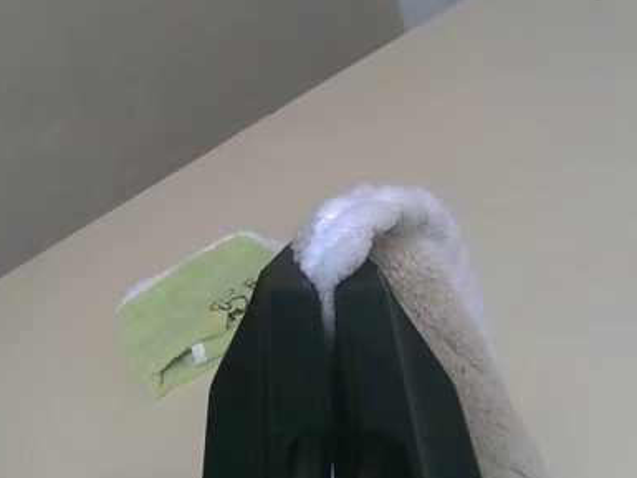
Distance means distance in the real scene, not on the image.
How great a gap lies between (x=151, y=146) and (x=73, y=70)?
0.157 metres

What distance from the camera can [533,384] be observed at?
36.8 centimetres

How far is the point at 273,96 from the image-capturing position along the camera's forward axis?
1.004 meters

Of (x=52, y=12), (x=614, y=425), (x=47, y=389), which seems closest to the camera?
(x=614, y=425)

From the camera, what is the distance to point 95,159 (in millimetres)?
899

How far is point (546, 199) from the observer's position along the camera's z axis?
47.5cm

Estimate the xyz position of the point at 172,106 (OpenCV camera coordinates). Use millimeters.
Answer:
(-211, -192, 925)

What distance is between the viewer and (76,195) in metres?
0.909

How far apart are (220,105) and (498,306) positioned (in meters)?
0.652

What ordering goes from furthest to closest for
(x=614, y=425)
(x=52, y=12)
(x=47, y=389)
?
1. (x=52, y=12)
2. (x=47, y=389)
3. (x=614, y=425)

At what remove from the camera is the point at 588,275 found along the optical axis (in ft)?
1.360

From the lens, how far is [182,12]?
2.856ft

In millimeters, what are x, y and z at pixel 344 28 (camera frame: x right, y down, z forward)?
(40, -328, 1015)

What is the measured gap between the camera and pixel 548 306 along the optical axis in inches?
15.98

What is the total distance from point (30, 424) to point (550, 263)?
0.372 meters

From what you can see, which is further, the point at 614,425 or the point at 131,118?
the point at 131,118

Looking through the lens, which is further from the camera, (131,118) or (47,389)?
(131,118)

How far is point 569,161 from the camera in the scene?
49.6 centimetres

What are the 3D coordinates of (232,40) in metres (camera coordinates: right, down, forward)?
(-0.125, -0.287, 0.927)

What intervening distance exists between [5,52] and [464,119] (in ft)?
1.866

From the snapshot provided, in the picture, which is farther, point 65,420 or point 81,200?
point 81,200

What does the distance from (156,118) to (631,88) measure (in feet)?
2.031

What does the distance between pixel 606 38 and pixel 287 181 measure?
0.314m
